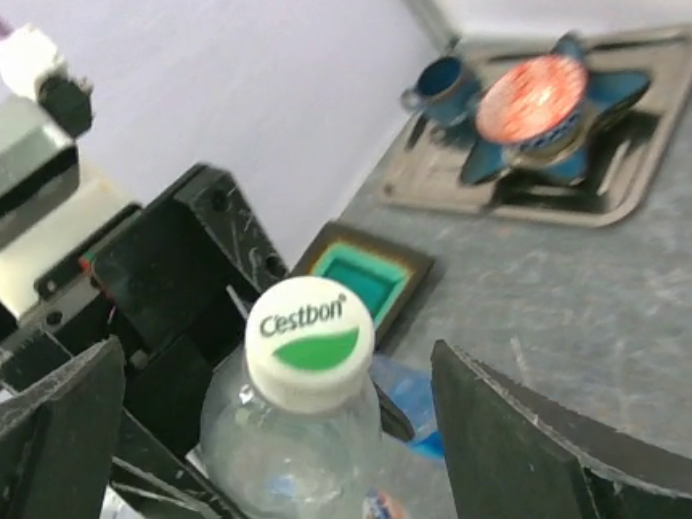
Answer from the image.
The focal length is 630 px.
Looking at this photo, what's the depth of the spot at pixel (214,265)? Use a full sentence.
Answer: The distance between the camera and the spot at pixel (214,265) comes out to 24.7 cm.
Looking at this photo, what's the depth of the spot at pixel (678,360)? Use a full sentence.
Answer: The distance between the camera and the spot at pixel (678,360) comes out to 54.2 cm.
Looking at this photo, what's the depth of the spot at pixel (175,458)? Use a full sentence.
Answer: The distance between the camera and the spot at pixel (175,458) comes out to 20.7 cm.
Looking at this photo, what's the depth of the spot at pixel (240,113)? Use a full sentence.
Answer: The distance between the camera and the spot at pixel (240,113) comes out to 84.7 cm.
